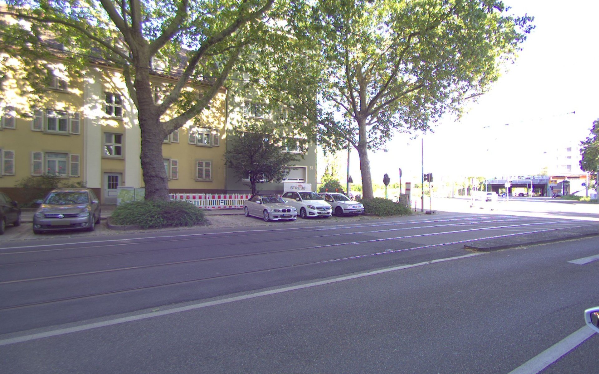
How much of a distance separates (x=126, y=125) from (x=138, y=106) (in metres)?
11.5

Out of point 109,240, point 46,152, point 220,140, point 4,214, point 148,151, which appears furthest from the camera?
point 220,140

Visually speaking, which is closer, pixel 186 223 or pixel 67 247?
pixel 67 247

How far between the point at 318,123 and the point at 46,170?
1841 cm

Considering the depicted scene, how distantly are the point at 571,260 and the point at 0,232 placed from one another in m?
16.7

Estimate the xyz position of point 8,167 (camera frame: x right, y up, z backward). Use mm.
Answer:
(-19195, 1376, -20081)

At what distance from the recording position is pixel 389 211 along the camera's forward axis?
67.1 ft

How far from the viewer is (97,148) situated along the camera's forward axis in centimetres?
2260

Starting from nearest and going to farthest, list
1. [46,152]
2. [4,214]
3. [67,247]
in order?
1. [67,247]
2. [4,214]
3. [46,152]

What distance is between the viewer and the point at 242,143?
25.2 metres

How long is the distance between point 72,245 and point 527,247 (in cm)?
1164

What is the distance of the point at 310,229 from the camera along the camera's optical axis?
11165 millimetres

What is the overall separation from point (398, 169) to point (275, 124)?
11291mm

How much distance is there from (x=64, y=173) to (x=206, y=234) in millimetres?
18570

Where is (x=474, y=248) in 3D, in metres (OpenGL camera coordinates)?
(4.23, -1.39, -7.55)

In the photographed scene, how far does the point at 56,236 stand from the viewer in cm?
993

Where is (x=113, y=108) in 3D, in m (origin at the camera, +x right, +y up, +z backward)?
(-15.83, 6.53, -25.86)

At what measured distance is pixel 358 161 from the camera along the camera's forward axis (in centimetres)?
2275

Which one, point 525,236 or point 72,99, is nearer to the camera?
point 525,236

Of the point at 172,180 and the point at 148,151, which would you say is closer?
the point at 148,151

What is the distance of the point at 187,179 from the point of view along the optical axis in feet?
86.3

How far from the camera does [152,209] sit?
42.7ft

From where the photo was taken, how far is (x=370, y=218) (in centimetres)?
1717
